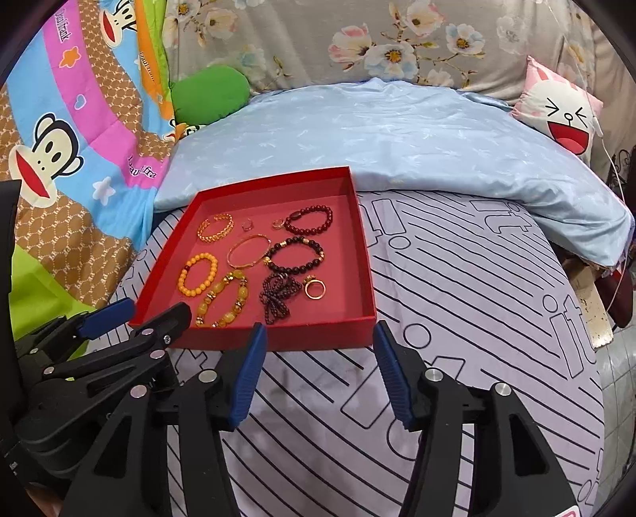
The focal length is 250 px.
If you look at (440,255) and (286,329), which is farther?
(440,255)

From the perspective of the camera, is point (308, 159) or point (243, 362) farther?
point (308, 159)

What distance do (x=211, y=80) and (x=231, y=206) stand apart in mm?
797

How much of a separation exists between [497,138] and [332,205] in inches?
19.11

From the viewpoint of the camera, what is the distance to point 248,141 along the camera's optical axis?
1.640 ft

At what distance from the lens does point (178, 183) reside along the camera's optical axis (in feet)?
1.346

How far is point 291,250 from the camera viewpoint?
0.966ft

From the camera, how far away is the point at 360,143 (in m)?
0.404

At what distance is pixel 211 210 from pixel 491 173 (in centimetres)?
46.3

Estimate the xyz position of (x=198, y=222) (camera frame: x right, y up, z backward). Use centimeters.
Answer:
(-18.7, 7.1, -34.5)

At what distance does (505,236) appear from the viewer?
0.261 metres

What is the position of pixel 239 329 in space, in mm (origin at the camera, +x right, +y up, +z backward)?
(-61, -47, -176)

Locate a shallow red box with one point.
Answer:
(364, 271)

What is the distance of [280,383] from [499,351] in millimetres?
201

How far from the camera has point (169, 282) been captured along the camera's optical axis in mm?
269

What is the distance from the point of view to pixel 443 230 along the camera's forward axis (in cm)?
28.1

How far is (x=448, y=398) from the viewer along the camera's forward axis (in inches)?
2.46

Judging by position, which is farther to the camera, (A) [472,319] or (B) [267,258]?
(B) [267,258]
